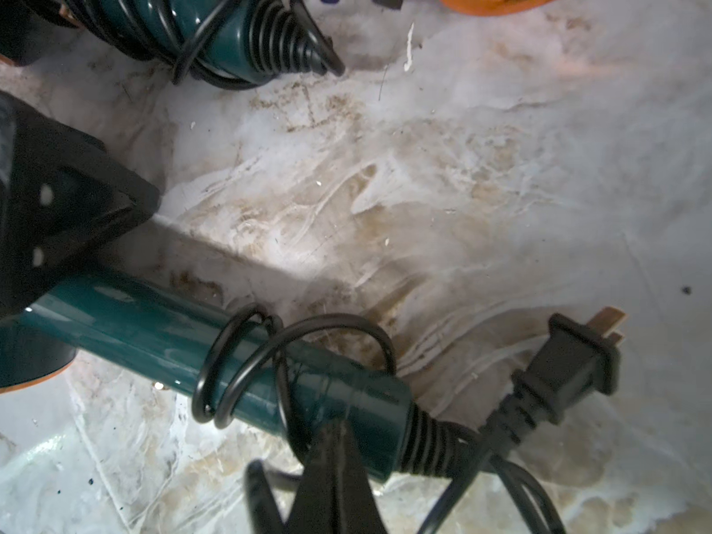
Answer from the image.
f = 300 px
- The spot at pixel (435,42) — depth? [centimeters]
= 12.6
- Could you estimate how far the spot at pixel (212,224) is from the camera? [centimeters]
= 14.8
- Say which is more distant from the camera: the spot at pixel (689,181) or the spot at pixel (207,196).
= spot at pixel (207,196)
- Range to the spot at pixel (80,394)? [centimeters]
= 16.7
